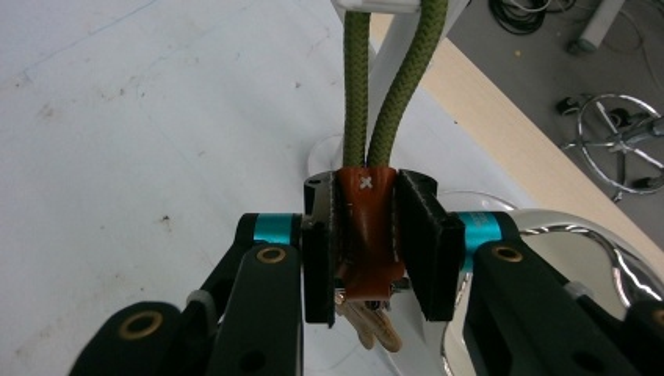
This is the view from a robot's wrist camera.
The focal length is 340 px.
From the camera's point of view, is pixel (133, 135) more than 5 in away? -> yes
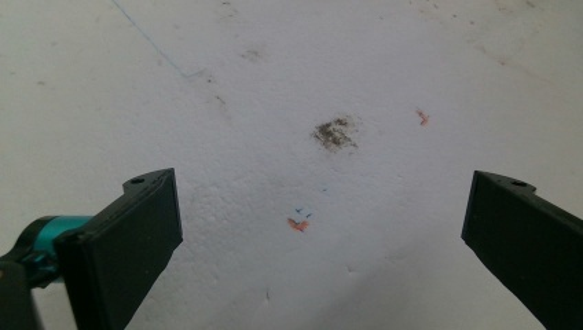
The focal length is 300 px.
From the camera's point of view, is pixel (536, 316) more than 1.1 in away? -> yes
